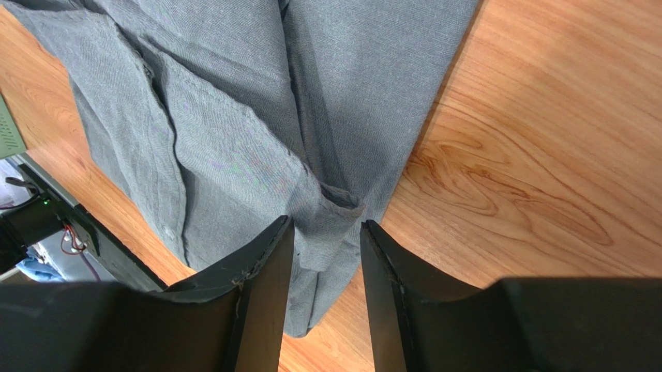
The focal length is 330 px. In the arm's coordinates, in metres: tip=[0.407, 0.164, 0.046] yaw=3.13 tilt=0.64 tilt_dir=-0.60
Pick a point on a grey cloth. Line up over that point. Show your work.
Grey cloth: pixel (254, 101)
Going straight down, the gripper lands at: (331, 217)
Gap right in the image ≈ -0.047 m
Gap up in the image ≈ 0.045 m
Image right, in the arm's axes = (cos(yaw), sin(yaw)) = (cos(3.13), sin(3.13)) = (-1.000, 0.012)
Image up, in the arm's axes = (-sin(yaw), cos(yaw)) = (-0.012, -1.000)
Move = gap right × image right + gap up × image up = -0.047 × (-1.000, 0.012) + 0.045 × (-0.012, -1.000) = (0.046, -0.046) m
New position = tip + move = (0.407, 0.164) + (0.046, -0.046) = (0.453, 0.118) m
Distance to move = √(0.046² + (-0.046)²) = 0.065 m
Lined up to begin with (within 0.02 m)? 0.065 ≥ 0.02, so no
